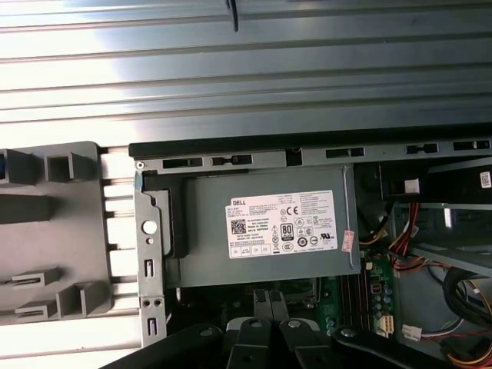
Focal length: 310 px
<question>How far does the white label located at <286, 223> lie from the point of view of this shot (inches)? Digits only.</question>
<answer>8.5</answer>
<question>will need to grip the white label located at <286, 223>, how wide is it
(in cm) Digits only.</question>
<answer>4.2</answer>
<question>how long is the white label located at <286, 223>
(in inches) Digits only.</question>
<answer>3.0</answer>
